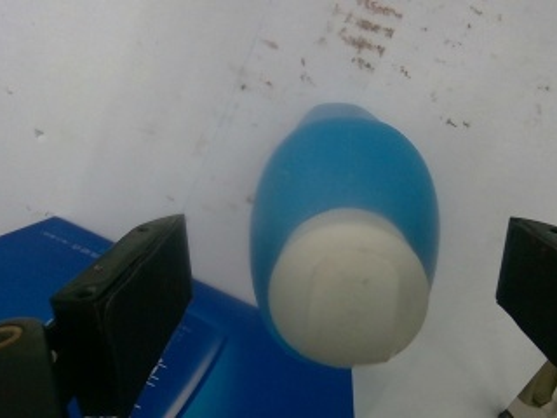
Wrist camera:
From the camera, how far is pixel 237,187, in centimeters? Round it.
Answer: About 27 cm
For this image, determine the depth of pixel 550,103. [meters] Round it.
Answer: About 0.23 m
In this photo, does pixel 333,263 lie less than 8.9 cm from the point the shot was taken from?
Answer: Yes
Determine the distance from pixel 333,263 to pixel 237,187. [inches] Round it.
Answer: About 8 in
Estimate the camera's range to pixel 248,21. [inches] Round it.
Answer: About 9 in
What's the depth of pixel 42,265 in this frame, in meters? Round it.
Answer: About 0.24 m
